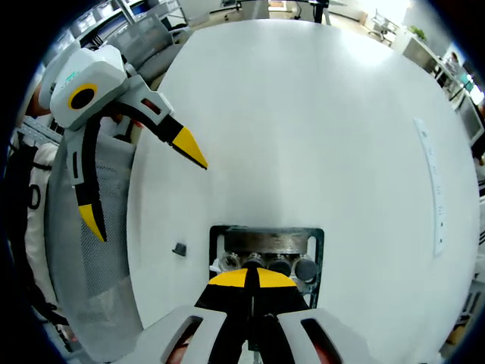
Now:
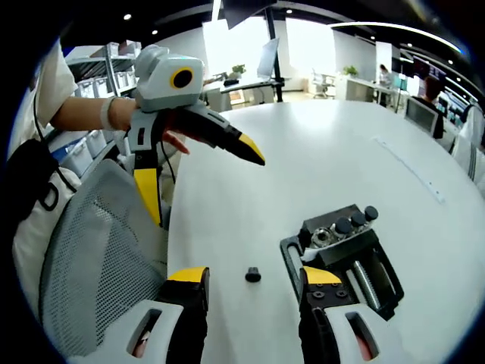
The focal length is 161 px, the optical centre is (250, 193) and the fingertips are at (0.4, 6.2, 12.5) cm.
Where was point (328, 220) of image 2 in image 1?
[251, 244]
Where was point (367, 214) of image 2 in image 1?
[298, 271]
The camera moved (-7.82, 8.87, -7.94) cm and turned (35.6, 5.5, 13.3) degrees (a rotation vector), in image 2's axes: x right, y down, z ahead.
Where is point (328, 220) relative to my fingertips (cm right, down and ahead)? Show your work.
In image 1: (251, 244)
Lens distortion: small
Without the rotation = (251, 244) rotated by (-35.6, -5.5, -13.3) degrees = (266, 406)
Parallax in y = 406 - 220 = 186 px
Pixels from centre = 406 - 193 = 213 px
Depth = (focal length * move down - pixels from centre * move ahead) / parallax = (161 * 8.87 - 213 * (-7.94)) / 186 = (1428.07 - (-1691.22)) / 186 = 3119.29 / 186 = 16.8 cm
Right of the camera ~ 8.9 cm
Down from the camera ~ 3.1 cm
Offset = (right, down, depth) - fingertips = (8.9, 3.1, 16.8) - (0.4, 6.2, 12.5) = (8.5, -3.1, 4.3) cm
Between the fingers? no
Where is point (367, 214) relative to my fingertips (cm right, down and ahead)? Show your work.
In image 1: (298, 271)
Lens distortion: significant, but it mostly cancels in the depth
Without the rotation = (298, 271) rotated by (-35.6, -5.5, -13.3) degrees = (357, 445)
Parallax in y = 445 - 214 = 231 px
Pixels from centre = 445 - 193 = 252 px
Depth = (focal length * move down - pixels from centre * move ahead) / parallax = (161 * 8.87 - 252 * (-7.94)) / 231 = (1428.07 - (-2000.88)) / 231 = 3428.95 / 231 = 14.8 cm
Right of the camera ~ 13.4 cm
Down from the camera ~ 2.4 cm
Offset = (right, down, depth) - fingertips = (13.4, 2.4, 14.8) - (0.4, 6.2, 12.5) = (13.0, -3.8, 2.3) cm
Between the fingers? no
